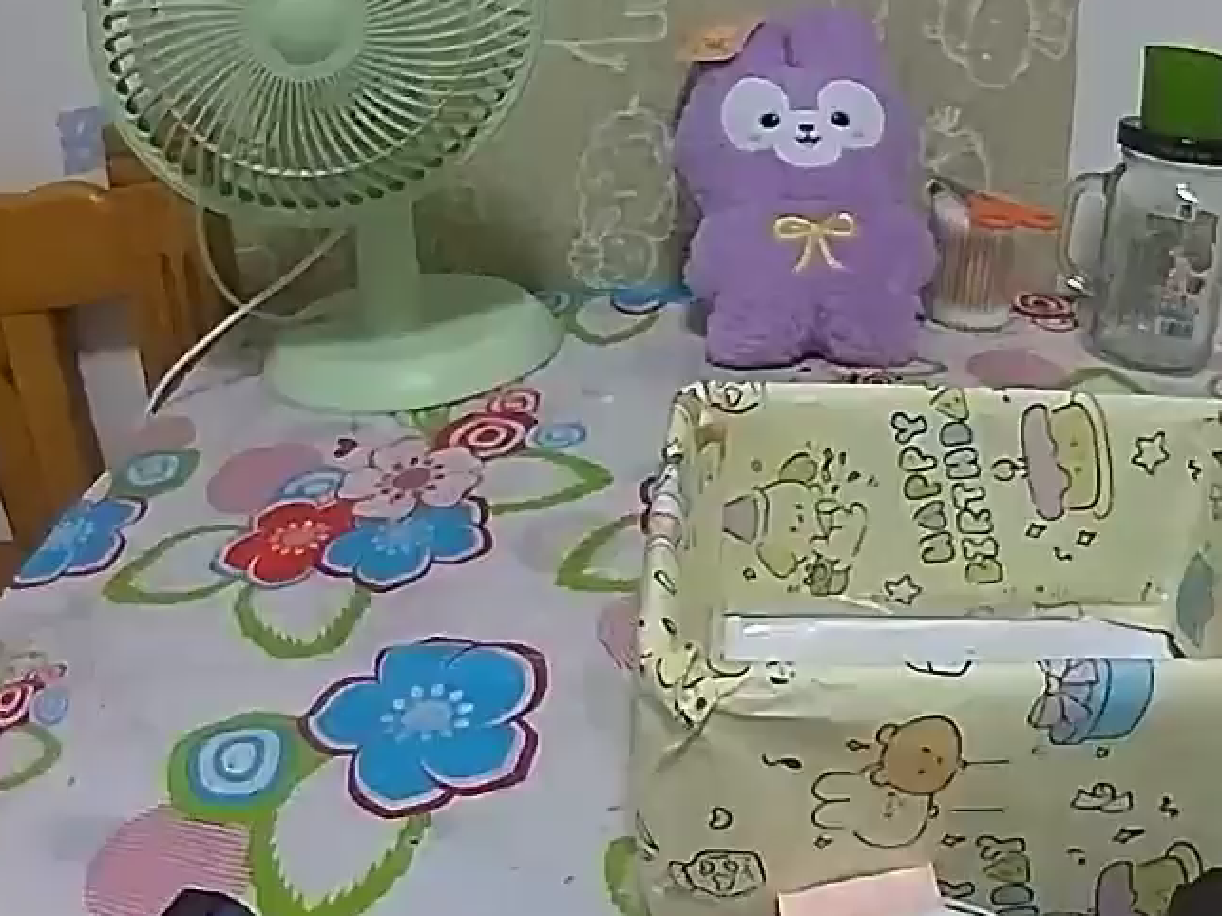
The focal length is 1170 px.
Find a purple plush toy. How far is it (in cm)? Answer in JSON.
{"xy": [804, 162], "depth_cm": 60.8}
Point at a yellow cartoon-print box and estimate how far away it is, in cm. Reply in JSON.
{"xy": [1069, 787], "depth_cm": 26.4}
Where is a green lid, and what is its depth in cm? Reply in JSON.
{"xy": [1184, 94], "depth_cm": 56.9}
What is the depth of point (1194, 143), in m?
0.577
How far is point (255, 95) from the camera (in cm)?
45.6
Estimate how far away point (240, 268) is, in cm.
72.2
